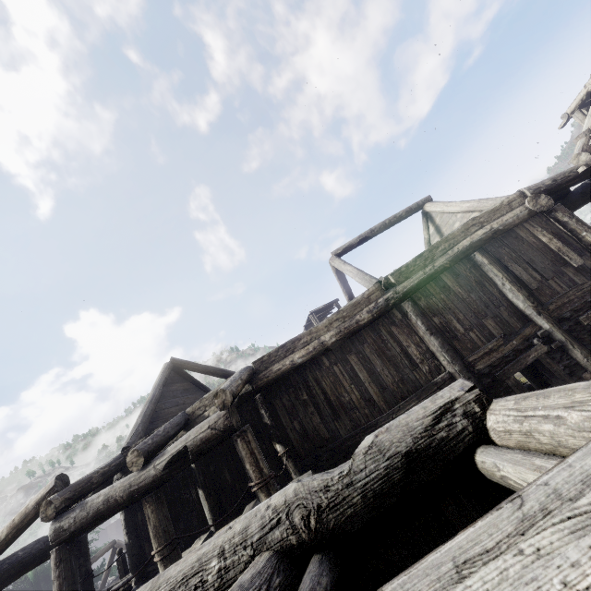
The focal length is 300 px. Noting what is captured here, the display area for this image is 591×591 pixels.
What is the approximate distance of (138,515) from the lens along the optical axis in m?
8.02

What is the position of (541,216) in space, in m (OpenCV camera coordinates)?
(6.67, -2.14, 8.01)

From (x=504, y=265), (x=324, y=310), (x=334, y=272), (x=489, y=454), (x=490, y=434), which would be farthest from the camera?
(x=324, y=310)

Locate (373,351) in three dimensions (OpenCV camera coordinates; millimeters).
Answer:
(2109, 1510, 7988)

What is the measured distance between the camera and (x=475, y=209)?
32.6ft

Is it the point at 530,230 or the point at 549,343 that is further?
the point at 530,230

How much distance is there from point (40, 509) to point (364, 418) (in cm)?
744

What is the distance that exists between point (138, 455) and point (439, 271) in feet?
27.9

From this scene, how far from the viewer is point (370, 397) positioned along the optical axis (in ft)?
25.2

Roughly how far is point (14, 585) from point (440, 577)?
45590 millimetres

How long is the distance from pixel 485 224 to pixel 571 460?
908cm

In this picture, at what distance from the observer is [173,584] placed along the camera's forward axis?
2.40 meters

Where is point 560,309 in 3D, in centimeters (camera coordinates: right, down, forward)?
(660, 36, 735)

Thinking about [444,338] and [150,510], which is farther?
[444,338]

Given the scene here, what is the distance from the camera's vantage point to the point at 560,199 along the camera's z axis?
389 inches

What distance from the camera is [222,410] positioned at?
19.7ft

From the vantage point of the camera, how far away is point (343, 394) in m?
7.83

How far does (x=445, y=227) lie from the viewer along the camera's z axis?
12602 mm

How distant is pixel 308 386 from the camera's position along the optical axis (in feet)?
26.5

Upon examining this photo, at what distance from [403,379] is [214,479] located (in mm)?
5631

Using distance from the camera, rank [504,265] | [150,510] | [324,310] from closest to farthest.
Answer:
[150,510]
[504,265]
[324,310]

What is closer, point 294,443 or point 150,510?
point 150,510

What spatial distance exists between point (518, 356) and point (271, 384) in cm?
632
